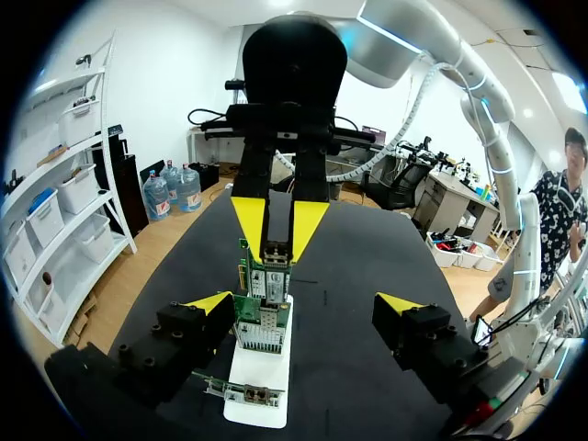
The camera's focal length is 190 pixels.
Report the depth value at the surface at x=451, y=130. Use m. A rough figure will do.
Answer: around 2.2 meters
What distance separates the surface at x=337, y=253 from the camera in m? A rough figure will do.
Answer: around 0.4 meters
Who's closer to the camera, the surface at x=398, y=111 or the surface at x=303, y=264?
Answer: the surface at x=303, y=264
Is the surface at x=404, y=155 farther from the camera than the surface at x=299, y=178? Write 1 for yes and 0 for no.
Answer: 1
